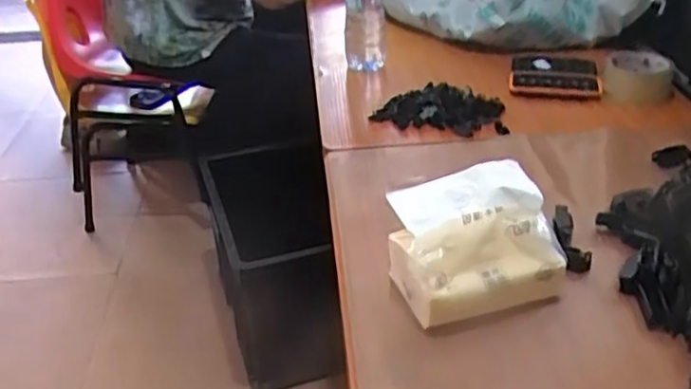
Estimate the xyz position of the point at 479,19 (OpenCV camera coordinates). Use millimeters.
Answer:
(246, -321, 1239)

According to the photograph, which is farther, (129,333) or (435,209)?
(129,333)

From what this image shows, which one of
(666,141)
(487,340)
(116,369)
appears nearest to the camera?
(487,340)

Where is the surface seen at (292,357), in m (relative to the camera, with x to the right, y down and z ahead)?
(-0.103, 0.318, 1.319)

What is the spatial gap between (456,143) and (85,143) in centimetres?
118.3

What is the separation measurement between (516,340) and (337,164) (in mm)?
386

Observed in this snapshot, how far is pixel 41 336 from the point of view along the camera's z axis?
1596mm

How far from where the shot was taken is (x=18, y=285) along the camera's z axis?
5.471ft

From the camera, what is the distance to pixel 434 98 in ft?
3.240

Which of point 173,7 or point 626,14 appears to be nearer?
point 626,14

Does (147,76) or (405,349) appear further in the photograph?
(147,76)

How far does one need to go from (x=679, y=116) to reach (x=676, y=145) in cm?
13.0

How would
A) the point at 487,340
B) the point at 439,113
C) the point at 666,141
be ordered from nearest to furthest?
the point at 487,340
the point at 666,141
the point at 439,113

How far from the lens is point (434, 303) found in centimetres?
56.6

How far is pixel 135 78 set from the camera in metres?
1.595

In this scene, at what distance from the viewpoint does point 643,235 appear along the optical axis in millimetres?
656

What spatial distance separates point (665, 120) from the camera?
0.919m

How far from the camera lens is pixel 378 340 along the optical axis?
589mm

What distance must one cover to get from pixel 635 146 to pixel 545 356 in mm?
402

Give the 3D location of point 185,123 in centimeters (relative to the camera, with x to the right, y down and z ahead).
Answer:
(-40.5, -17.9, 171.1)

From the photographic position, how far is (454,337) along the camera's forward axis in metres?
0.579

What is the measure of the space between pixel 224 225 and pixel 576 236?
0.788 meters

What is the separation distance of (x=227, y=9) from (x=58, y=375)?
915 mm
